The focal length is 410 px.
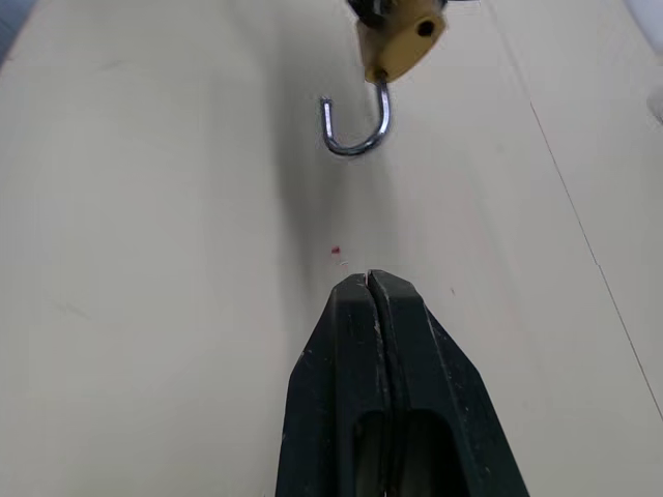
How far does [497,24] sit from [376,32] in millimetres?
364

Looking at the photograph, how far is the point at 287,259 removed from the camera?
201 mm

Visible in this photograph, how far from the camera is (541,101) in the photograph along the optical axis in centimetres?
40.1

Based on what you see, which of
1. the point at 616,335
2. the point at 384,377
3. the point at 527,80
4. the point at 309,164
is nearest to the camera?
the point at 384,377

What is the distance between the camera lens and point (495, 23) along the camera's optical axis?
43.4 cm

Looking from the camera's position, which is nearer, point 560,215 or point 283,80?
point 283,80

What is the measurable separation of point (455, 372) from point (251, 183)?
16.6cm

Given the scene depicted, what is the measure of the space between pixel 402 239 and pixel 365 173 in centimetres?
4.7

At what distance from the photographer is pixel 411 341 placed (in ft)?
0.216

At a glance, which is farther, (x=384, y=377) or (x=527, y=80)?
(x=527, y=80)

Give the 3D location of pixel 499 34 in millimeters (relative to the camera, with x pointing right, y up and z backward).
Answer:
(183, 222, -425)

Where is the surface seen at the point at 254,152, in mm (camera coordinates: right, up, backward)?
(-39, 50, -221)

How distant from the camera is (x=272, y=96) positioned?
0.245 m

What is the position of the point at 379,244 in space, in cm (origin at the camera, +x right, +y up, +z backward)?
(3.0, 0.0, -23.0)

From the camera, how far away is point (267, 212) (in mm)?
208

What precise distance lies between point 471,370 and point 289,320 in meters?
0.128

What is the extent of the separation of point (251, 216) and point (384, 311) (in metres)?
0.141

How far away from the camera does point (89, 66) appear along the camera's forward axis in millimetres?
205

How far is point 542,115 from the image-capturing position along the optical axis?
0.389m

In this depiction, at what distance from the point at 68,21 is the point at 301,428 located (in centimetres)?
24.8

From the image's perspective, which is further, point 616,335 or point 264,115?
point 616,335

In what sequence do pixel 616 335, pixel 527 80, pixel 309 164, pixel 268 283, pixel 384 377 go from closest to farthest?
pixel 384 377 < pixel 268 283 < pixel 309 164 < pixel 616 335 < pixel 527 80

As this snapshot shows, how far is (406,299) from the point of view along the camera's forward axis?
0.074 m
